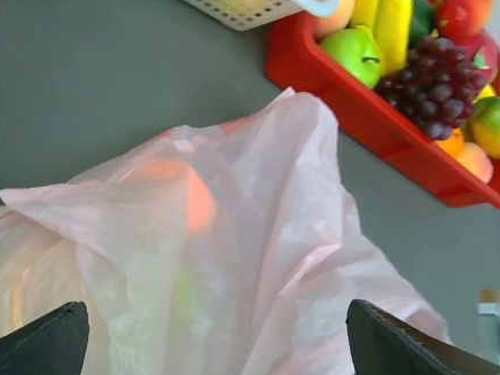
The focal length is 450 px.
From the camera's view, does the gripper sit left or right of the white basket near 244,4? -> left
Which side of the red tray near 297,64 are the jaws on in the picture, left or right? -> left
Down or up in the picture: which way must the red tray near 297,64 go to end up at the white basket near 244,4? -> up
